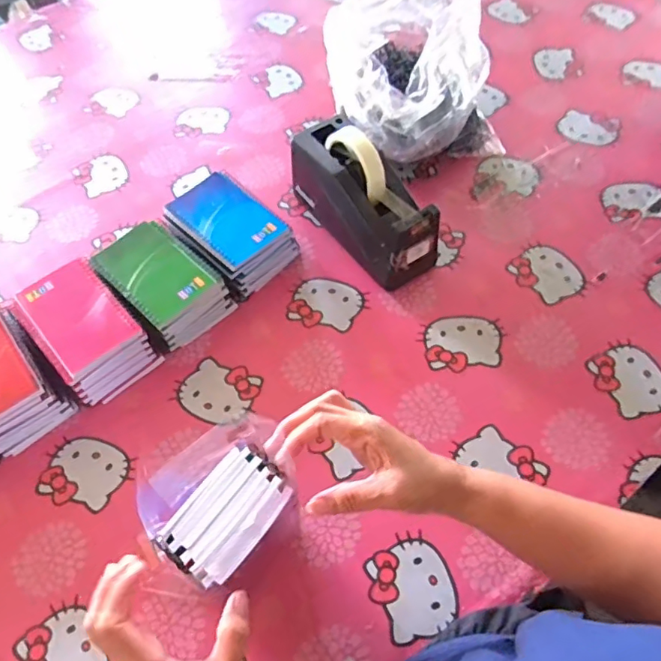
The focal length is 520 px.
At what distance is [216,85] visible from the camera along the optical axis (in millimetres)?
853

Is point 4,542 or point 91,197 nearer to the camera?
point 4,542

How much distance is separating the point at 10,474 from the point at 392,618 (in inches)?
15.58

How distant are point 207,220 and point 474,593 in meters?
0.473

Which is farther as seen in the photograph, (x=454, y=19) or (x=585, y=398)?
(x=454, y=19)

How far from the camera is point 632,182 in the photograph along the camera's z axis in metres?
0.733

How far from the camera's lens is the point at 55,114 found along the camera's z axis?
823 millimetres

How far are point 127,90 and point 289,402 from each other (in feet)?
2.003

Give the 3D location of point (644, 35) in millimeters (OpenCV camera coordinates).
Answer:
(491, -460, 917)

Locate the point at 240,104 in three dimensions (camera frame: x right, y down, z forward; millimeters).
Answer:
(-140, -343, 826)

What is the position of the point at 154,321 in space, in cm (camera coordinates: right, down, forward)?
(-18.4, -0.9, 53.4)

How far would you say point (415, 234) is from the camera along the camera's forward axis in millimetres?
576

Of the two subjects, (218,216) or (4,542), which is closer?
(4,542)

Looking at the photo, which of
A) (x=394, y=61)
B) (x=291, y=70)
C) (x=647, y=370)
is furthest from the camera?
(x=291, y=70)

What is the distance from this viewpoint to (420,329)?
600 mm

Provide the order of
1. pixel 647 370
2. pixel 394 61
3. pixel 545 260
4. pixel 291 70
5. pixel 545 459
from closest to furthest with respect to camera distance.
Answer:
pixel 545 459, pixel 647 370, pixel 545 260, pixel 394 61, pixel 291 70

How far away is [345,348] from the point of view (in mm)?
581

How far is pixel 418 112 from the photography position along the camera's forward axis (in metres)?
0.615

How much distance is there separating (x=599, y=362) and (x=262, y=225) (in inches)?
15.51

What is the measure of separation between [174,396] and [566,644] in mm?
421

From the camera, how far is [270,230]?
59.8 cm

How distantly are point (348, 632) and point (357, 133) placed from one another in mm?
500

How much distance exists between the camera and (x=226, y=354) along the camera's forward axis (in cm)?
57.6
